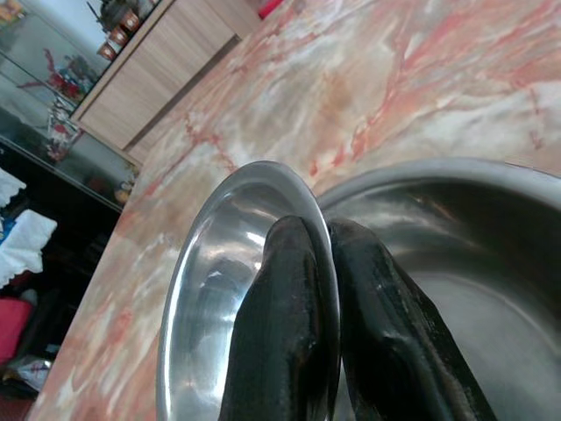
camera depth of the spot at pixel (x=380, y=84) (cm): 28.0
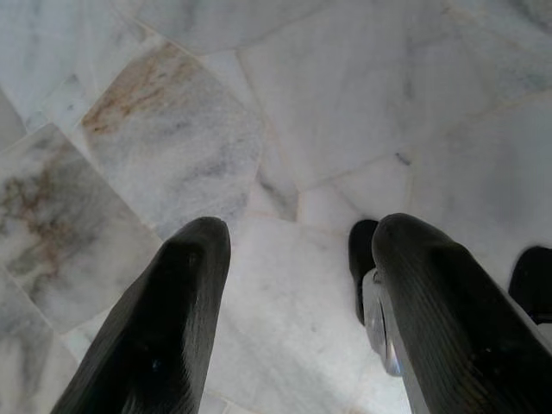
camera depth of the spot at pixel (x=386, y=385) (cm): 64.4
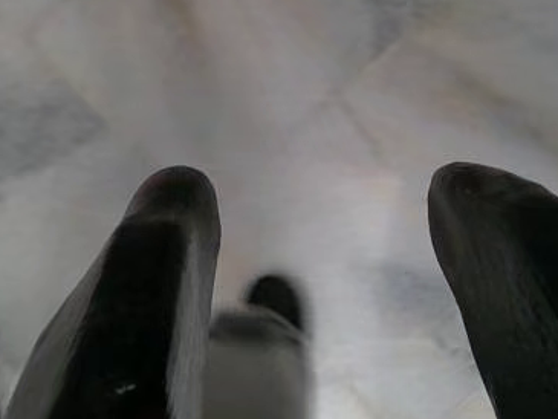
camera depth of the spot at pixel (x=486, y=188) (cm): 8.5
